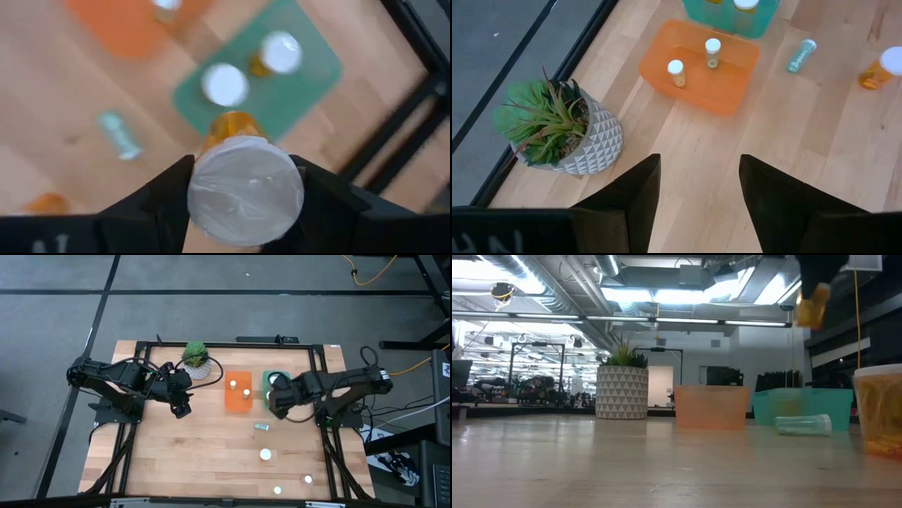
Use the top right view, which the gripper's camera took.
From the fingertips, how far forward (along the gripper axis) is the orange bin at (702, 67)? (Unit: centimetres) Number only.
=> 37.7
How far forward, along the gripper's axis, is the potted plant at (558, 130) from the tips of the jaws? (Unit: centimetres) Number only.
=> 17.6
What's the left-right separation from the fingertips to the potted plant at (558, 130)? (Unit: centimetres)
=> left 16.5
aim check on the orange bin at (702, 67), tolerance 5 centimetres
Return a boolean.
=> True
